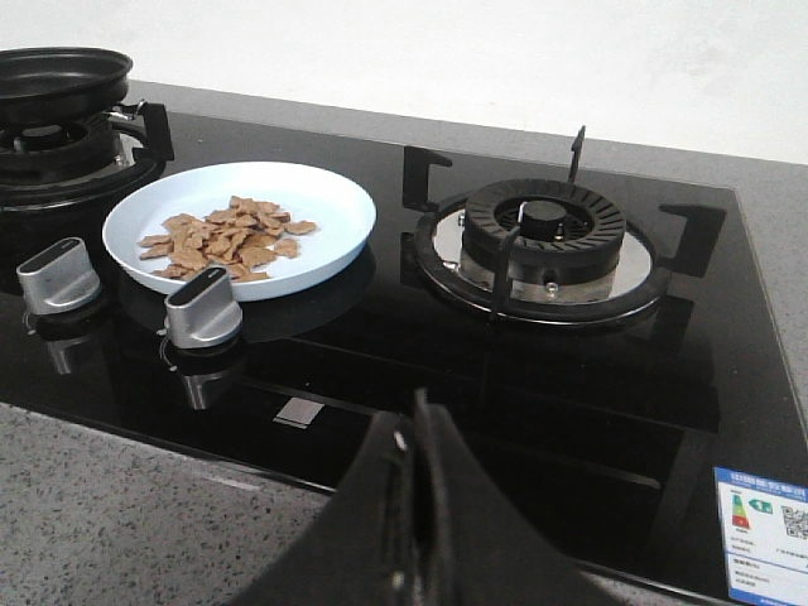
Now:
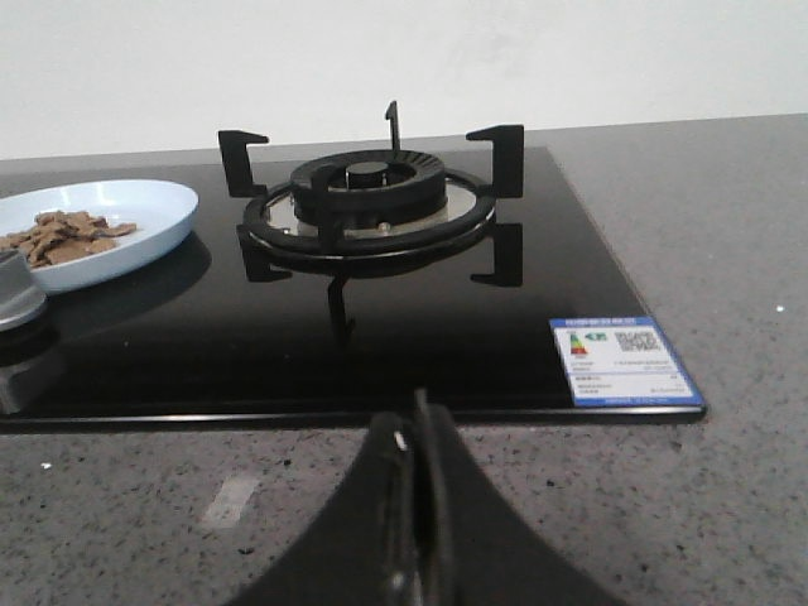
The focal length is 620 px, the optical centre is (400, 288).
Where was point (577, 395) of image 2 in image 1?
[733, 585]
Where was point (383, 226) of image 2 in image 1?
[551, 287]
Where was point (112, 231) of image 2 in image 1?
[295, 229]
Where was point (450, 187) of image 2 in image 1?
[625, 239]
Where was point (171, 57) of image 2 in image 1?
[360, 18]
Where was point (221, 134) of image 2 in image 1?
[408, 149]
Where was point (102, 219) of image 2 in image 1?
[287, 214]
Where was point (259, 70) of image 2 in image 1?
[444, 44]
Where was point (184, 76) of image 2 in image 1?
[370, 38]
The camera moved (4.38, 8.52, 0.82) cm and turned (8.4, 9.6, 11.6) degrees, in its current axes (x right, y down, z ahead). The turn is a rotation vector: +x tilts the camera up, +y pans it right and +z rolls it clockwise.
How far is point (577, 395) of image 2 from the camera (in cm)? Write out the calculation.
In image 1: (733, 585)
Lens distortion: small
Corrected for the turn = (733, 585) rotated by (-8.4, -9.6, -11.6) degrees = (688, 610)
Parallax in y = 610 − 395 = 215 px
Pixels from centre = 610 − 288 = 322 px
Depth = (focal length × move down − pixels from centre × move ahead) ÷ parallax = (620 × 8.52 − 322 × 0.82) ÷ 215 = (5282.4 − 264.04) ÷ 215 = 5018.36 ÷ 215 = 23.3 cm
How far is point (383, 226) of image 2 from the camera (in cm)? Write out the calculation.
In image 1: (551, 287)
Lens distortion: small
Corrected for the turn = (551, 287) rotated by (-8.4, -9.6, -11.6) degrees = (451, 357)
Parallax in y = 357 − 226 = 131 px
Pixels from centre = 357 − 288 = 69 px
Depth = (focal length × move down − pixels from centre × move ahead) ÷ parallax = (620 × 8.52 − 69 × 0.82) ÷ 131 = (5282.4 − 56.58) ÷ 131 = 5225.82 ÷ 131 = 39.9 cm
